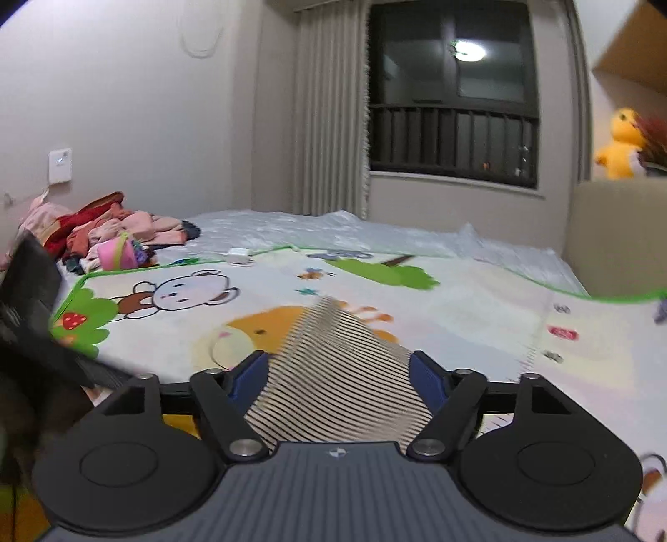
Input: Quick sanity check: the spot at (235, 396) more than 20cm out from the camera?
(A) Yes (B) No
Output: B
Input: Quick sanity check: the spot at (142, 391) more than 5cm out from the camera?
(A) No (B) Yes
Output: B
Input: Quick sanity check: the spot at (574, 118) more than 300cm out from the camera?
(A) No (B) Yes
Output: A
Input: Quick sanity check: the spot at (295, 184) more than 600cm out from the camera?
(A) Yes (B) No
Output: B
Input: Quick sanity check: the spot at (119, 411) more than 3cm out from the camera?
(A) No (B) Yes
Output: B
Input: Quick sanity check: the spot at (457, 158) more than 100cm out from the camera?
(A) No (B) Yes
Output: B
